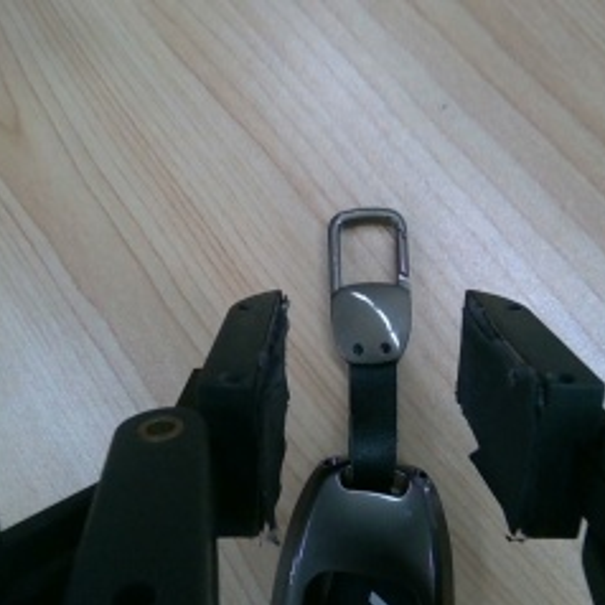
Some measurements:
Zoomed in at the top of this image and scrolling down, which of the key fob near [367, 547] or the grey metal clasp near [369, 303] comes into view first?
the grey metal clasp
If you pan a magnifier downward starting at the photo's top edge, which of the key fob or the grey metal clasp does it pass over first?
the grey metal clasp
